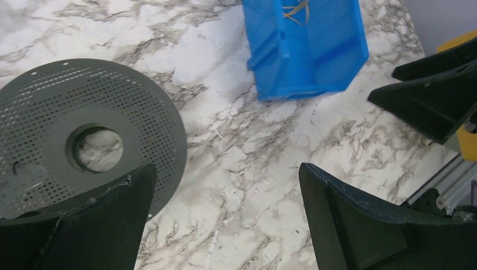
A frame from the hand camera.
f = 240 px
| the dark grey perforated spool forward separation from the gripper tips along the gripper's pointing direction | 121mm |
| the dark grey perforated spool sideways correction | 167mm left |
